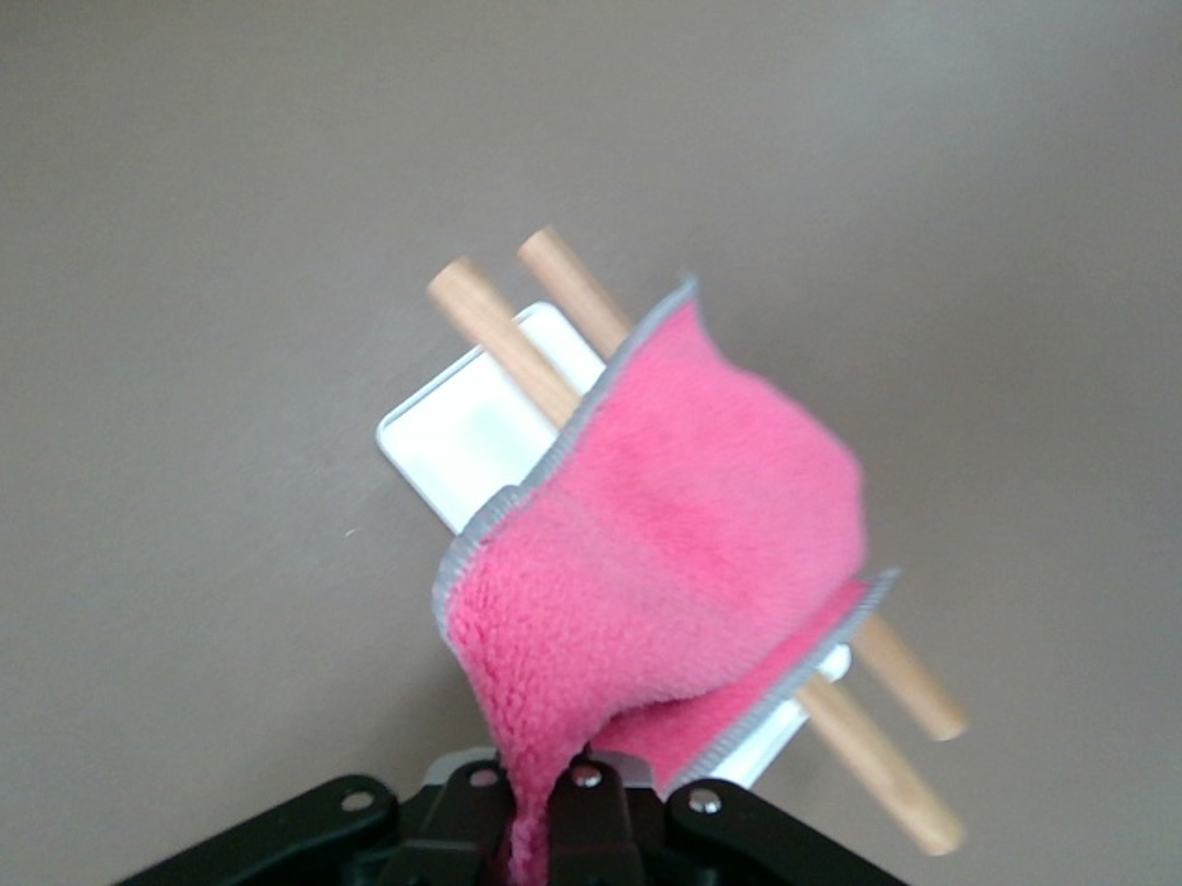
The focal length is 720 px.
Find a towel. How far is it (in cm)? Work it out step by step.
Location: (675, 536)
Edges: (515, 488), (742, 736)
Size in the image = √((742 - 515)² + (736 - 488)²) = 336 px
Real size ≈ 7.7 cm
Distance from the camera = focal length × real size / size in the image = 720 × 7.7 / 336 = 16.5 cm
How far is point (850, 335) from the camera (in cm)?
39.3
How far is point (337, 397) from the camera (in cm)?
31.8
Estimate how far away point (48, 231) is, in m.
0.299
